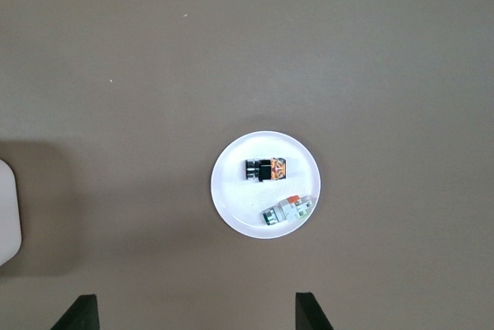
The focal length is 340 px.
Before I do anything, I need to know how wide the white plate is.
(1) 38 cm
(2) 27 cm
(3) 18 cm
(4) 13 cm
(3)
